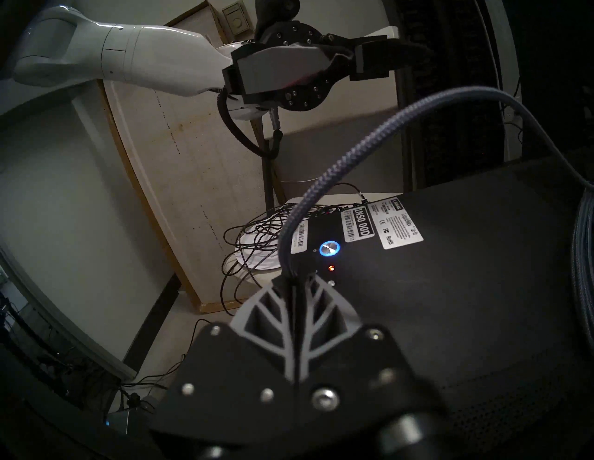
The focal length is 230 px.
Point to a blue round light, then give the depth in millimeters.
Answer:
[329,249], 193 millimeters

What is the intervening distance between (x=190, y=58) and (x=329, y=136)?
804mm

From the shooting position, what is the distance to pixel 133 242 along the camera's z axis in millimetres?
1129

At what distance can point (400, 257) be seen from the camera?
6.25 inches

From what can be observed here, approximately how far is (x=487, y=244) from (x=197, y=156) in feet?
3.125

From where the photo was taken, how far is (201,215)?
97.7 cm

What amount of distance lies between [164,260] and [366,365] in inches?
58.88

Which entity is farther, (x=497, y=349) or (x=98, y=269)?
(x=98, y=269)

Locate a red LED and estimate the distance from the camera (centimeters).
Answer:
[330, 268], 17.5 centimeters

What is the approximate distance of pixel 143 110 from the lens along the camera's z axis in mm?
838

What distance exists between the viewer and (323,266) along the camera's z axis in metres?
0.179

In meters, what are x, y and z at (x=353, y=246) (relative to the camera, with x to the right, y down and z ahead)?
(0.049, 0.018, 0.185)

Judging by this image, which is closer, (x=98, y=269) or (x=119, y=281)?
(x=98, y=269)

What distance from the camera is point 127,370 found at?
88.8 cm

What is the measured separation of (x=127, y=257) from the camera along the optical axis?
1076mm

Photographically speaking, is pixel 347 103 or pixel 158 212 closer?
pixel 347 103

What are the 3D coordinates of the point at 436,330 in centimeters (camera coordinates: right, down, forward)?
(7.6, 5.7, 10.9)

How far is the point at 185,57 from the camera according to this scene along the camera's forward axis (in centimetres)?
24.5

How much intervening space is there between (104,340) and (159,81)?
114.4 cm
